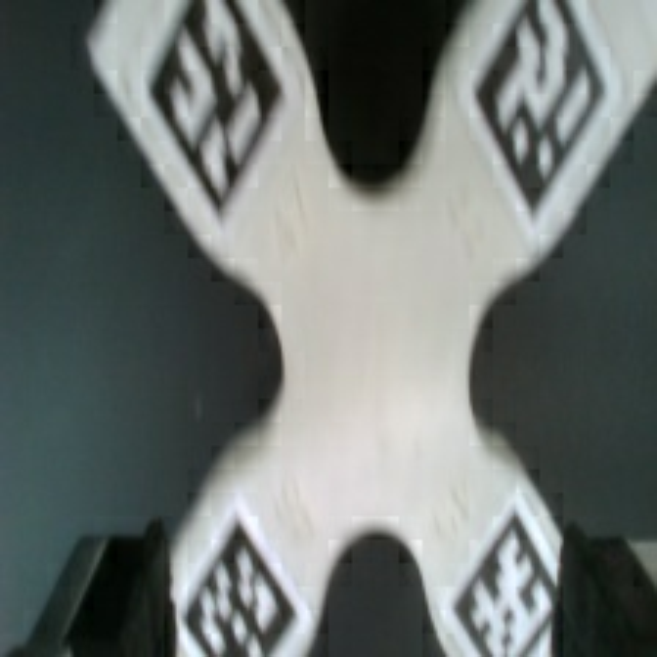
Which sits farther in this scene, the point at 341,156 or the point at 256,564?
the point at 341,156

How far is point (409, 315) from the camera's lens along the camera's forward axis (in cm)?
9.6

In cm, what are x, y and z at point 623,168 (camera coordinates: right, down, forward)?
(8.3, -2.5, 13.3)

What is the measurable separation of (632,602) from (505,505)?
35 millimetres

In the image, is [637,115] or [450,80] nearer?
[450,80]

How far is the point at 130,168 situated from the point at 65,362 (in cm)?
3.9

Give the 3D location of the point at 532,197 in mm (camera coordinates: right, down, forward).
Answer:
(39, -14, 91)

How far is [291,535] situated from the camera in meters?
0.102

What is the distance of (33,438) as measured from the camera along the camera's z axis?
14.1 cm

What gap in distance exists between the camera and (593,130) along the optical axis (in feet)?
0.291

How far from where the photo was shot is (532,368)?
142 millimetres

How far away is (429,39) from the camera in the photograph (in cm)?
12.7

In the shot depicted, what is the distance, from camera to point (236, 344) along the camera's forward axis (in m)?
0.138

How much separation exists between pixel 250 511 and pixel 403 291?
1.68 inches

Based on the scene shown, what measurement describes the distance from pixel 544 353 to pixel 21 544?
6.51 inches

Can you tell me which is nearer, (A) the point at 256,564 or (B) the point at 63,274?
(A) the point at 256,564

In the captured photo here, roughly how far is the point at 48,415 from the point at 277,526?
0.083m

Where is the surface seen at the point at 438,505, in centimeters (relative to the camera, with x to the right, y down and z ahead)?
(2.3, 2.3, 10.2)

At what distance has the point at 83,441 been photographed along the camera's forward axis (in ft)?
0.463

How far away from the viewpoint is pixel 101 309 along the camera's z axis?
5.34 inches
